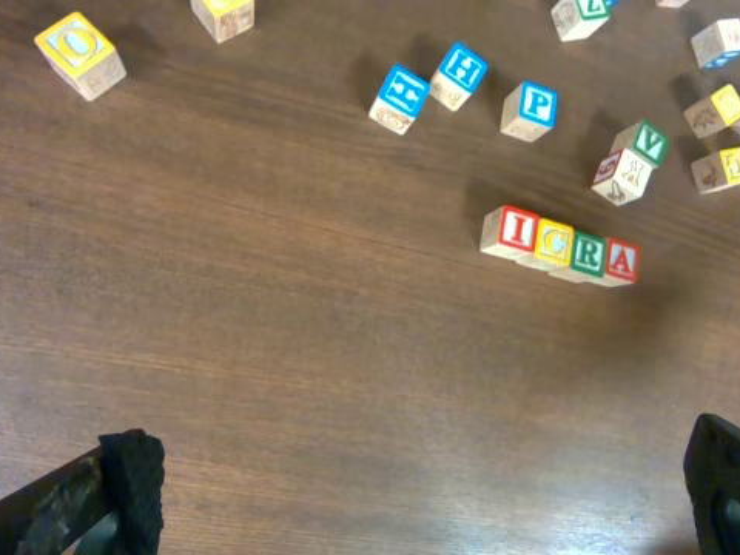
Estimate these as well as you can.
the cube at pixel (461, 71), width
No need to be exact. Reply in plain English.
About 3 cm across.
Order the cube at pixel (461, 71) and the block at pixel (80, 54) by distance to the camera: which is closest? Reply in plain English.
Should be the block.
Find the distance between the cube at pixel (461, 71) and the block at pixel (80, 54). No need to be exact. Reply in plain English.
I'd say 24 cm.
